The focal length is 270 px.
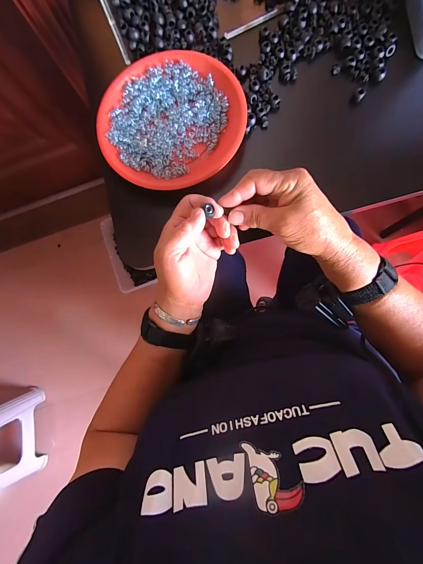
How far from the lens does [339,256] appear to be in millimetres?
267

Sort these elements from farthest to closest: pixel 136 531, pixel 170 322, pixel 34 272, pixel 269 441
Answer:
pixel 34 272 > pixel 170 322 > pixel 269 441 > pixel 136 531

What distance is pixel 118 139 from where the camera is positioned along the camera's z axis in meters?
0.360

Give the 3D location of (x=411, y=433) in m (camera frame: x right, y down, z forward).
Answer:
(0.129, 0.098, 0.172)

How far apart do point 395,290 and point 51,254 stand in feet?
4.257

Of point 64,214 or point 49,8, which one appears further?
point 64,214

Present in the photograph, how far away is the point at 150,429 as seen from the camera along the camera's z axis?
0.241 meters

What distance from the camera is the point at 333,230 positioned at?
0.258 m

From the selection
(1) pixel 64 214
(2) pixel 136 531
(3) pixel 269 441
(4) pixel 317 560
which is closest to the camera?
(4) pixel 317 560

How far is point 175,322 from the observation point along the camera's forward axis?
0.293m

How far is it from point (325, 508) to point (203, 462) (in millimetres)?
81

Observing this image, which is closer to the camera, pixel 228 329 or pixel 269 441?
pixel 269 441

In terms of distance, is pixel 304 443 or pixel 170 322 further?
pixel 170 322

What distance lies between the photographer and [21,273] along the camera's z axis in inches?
47.47

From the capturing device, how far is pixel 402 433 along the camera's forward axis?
17.3cm

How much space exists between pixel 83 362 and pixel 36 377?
0.668 ft

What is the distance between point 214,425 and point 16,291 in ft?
4.434

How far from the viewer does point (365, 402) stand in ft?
0.657

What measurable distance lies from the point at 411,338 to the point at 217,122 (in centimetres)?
35.2

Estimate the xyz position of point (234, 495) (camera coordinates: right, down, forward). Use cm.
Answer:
(1.5, 14.0, 17.5)

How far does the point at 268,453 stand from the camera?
0.625 ft

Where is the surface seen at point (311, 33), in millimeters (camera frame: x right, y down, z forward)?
(137, -342, 367)

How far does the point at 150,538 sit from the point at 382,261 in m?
0.300
